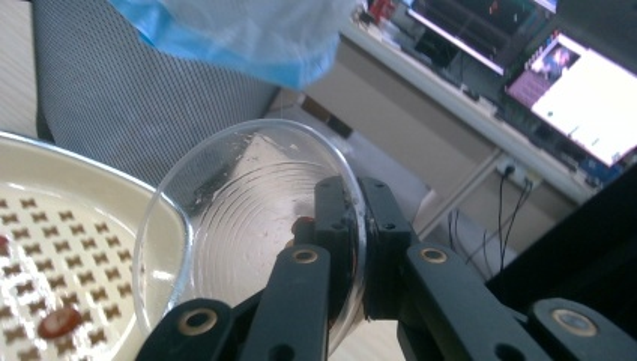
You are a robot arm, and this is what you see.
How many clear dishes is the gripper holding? The gripper is holding one clear dish.
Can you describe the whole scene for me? A black gripper is holding a clear, round dish by its rim, next to a cream container with a pattern of holes and a few reddish-brown items in it. A translucent blue plastic item hangs at the top, in front of a grey textured surface. In the background there is a desk with computer screens and some cables hanging below it.
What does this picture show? It shows a black gripper holding a clear round dish beside a cream perforated container, with a desk and computer screens behind.
Tell me the distance between the camera and the surface at x=167, y=48. ~7.3 in
